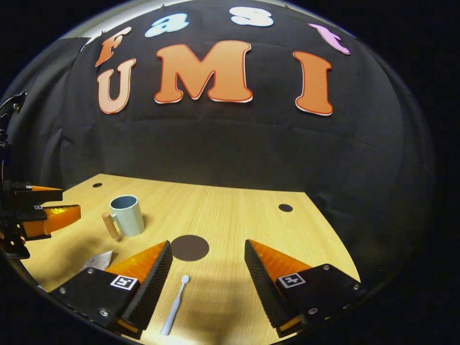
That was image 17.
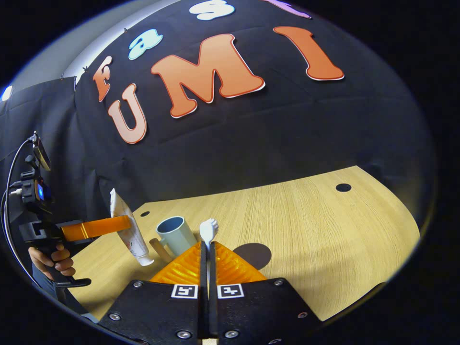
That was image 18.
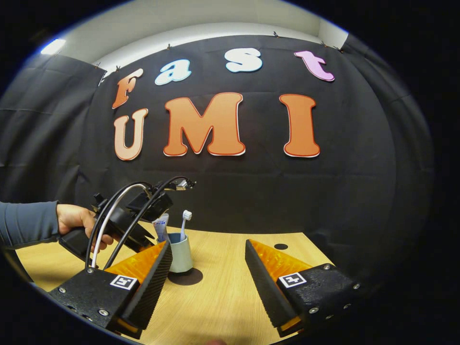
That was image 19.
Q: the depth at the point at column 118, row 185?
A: 68.3 cm
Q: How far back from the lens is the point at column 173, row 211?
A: 65.3 cm
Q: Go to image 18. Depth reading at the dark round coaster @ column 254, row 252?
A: 25.8 cm
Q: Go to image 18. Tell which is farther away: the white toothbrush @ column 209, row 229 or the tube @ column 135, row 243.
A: the tube
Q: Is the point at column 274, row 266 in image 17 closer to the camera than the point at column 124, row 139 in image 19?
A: yes
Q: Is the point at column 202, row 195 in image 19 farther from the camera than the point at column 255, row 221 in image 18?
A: yes
